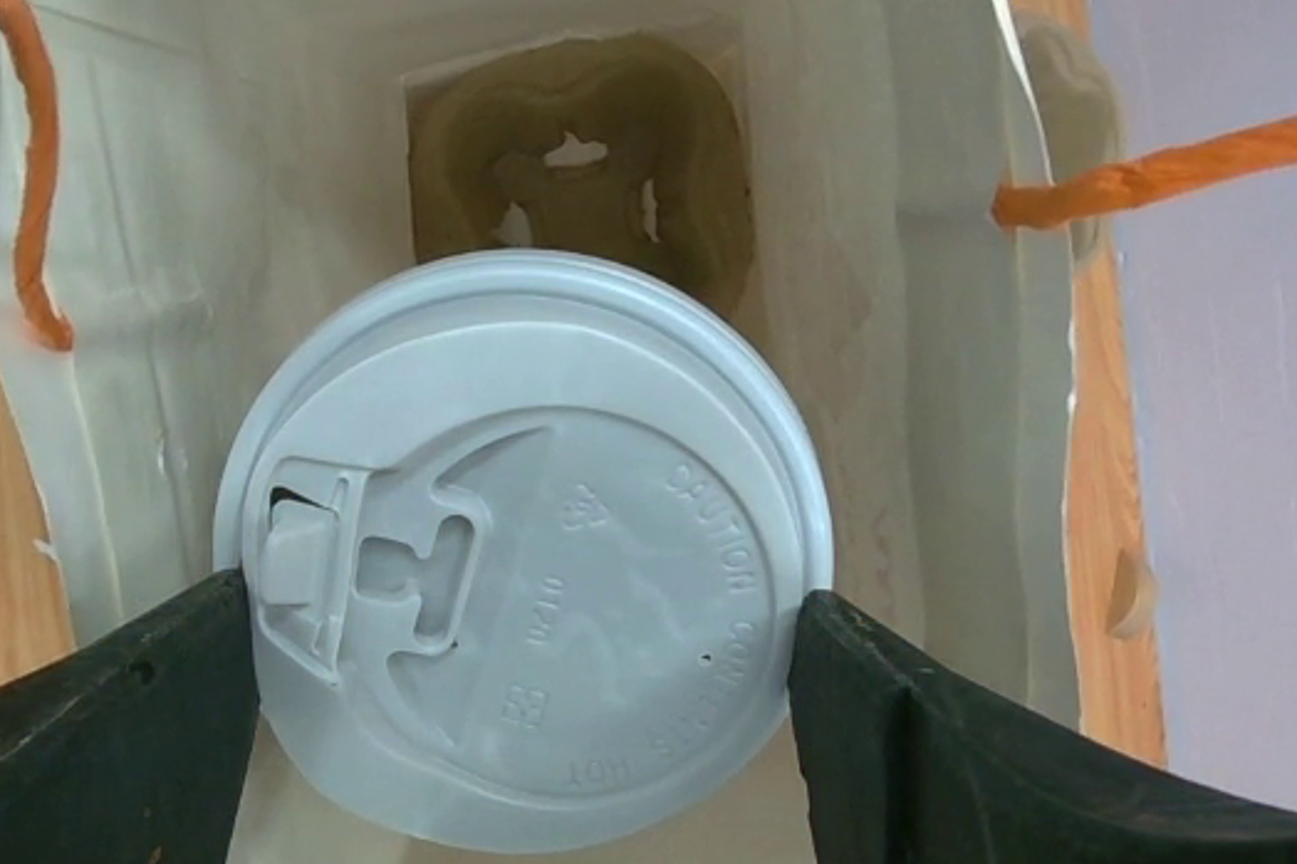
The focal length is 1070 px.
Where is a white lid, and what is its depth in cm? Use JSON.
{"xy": [521, 528], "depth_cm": 13.9}
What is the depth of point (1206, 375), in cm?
61.8
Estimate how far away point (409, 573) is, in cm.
13.9
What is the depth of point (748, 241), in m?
0.329
